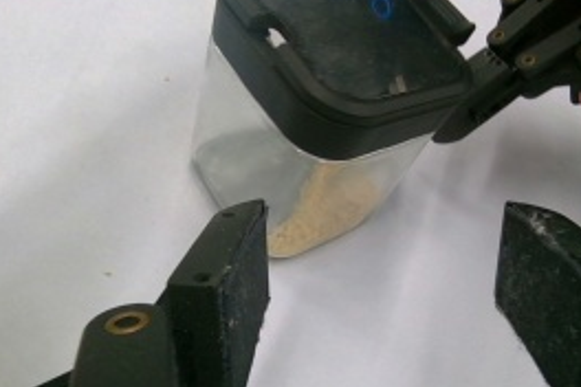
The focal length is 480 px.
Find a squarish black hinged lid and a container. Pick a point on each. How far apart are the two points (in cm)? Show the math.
Squarish black hinged lid: at (337, 47), depth ~ 14.3 cm
Container: at (337, 80), depth ~ 13.6 cm
Offset in the image plane ~ 1.2 cm
Depth offset = 14.3 - 13.6 = 0.7 cm
Straight-line distance = sqrt(offset in the image plane**2 + depth offset**2) = sqrt(1.2**2 + 0.7**2) = 1.4 cm
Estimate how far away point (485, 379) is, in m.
0.20
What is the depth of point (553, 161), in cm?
31.2
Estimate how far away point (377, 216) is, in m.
0.23
